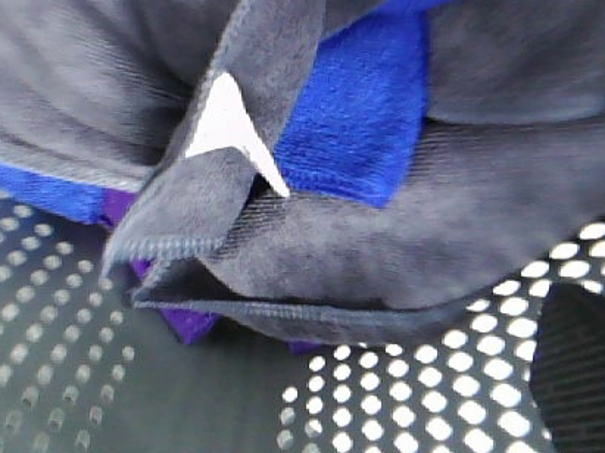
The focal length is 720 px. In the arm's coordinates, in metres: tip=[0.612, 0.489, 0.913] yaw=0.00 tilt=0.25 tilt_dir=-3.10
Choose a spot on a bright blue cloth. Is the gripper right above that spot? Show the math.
Bright blue cloth: pixel (361, 108)
Where the gripper would land: (330, 132)
Offset right in the image: about 0.008 m
Offset up in the image: about 0.008 m
Image right, in the arm's axes = (cos(yaw), sin(yaw)) = (cos(0.00), sin(0.00)) = (1.000, 0.000)
Image up, in the arm's axes = (-sin(yaw), cos(yaw)) = (0.000, 1.000)
Move = offset right * image right + offset up * image up = 0.008 * (1.000, 0.000) + 0.008 * (0.000, 1.000) = (0.008, 0.008) m
Goal = tip + move = (0.612, 0.489) + (0.008, 0.008) = (0.620, 0.497) m
Length of the move = sqrt(0.008^2 + 0.008^2) = 0.011 m
Lined up (within 0.02 m)? 0.011 < 0.02, so yes
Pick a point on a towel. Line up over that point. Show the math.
Towel: pixel (46, 3)
Where the gripper would land: (330, 132)
Offset right in the image: about -0.088 m
Offset up in the image: about 0.033 m
Image right, in the arm's axes = (cos(yaw), sin(yaw)) = (cos(0.00), sin(0.00)) = (1.000, 0.000)
Image up, in the arm's axes = (-sin(yaw), cos(yaw)) = (0.000, 1.000)
Move = offset right * image right + offset up * image up = -0.088 * (1.000, 0.000) + 0.033 * (0.000, 1.000) = (-0.088, 0.033) m
Goal = tip + move = (0.612, 0.489) + (-0.088, 0.033) = (0.524, 0.522) m
Length of the move = sqrt((-0.088)^2 + 0.033^2) = 0.094 m
Lined up already (within 0.02 m)? 0.094 >= 0.02, so no
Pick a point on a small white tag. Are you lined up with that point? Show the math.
Small white tag: pixel (228, 121)
Where the gripper would land: (330, 132)
Offset right in the image: about -0.022 m
Offset up in the image: about 0.013 m
Image right, in the arm's axes = (cos(yaw), sin(yaw)) = (cos(0.00), sin(0.00)) = (1.000, 0.000)
Image up, in the arm's axes = (-sin(yaw), cos(yaw)) = (0.000, 1.000)
Move = offset right * image right + offset up * image up = -0.022 * (1.000, 0.000) + 0.013 * (0.000, 1.000) = (-0.022, 0.013) m
Goal = tip + move = (0.612, 0.489) + (-0.022, 0.013) = (0.590, 0.502) m
Length of the move = sqrt((-0.022)^2 + 0.013^2) = 0.026 m
Lined up (within 0.02 m)? 0.026 >= 0.02, so no
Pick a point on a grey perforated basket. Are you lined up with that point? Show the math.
Grey perforated basket: pixel (398, 416)
Where the gripper would land: (330, 132)
Offset right in the image: about 0.029 m
Offset up in the image: about -0.077 m
Image right, in the arm's axes = (cos(yaw), sin(yaw)) = (cos(0.00), sin(0.00)) = (1.000, 0.000)
Image up, in the arm's axes = (-sin(yaw), cos(yaw)) = (0.000, 1.000)
Move = offset right * image right + offset up * image up = 0.029 * (1.000, 0.000) + (-0.077) * (0.000, 1.000) = (0.029, -0.077) m
Goal = tip + move = (0.612, 0.489) + (0.029, -0.077) = (0.641, 0.412) m
Length of the move = sqrt(0.029^2 + (-0.077)^2) = 0.082 m
Lined up (within 0.02 m)? 0.082 >= 0.02, so no
